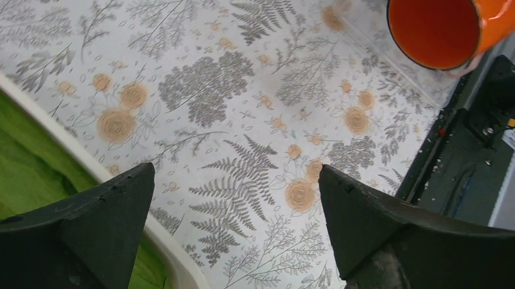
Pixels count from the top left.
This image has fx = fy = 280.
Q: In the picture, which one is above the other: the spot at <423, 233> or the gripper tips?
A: the gripper tips
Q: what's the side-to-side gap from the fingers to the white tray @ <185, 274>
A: 43 mm to the left
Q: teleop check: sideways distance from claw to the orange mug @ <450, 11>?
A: 172 mm to the right
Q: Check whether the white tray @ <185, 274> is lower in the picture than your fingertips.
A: yes
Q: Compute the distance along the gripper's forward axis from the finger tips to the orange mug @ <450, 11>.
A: ~139 mm
